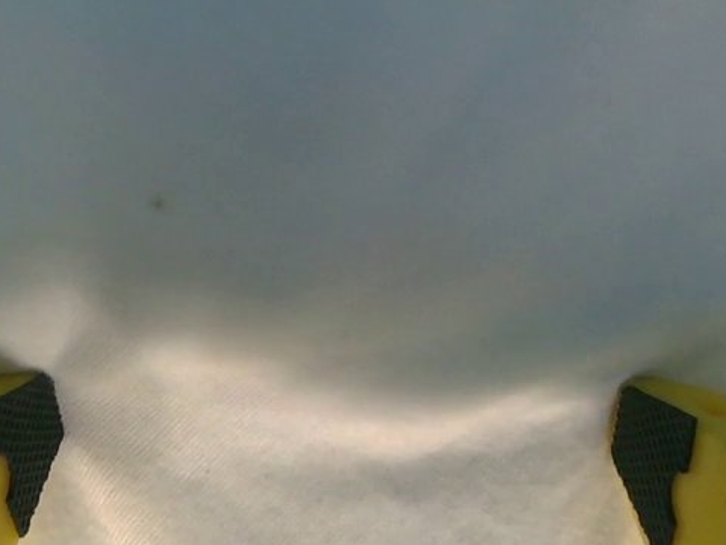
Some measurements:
* **the white cloth seen at [342, 147] horizontal offset from tool tip (m):** 0.002 to the right
* **EE vertical move in image to aim at the white cloth seen at [342, 147]:** up
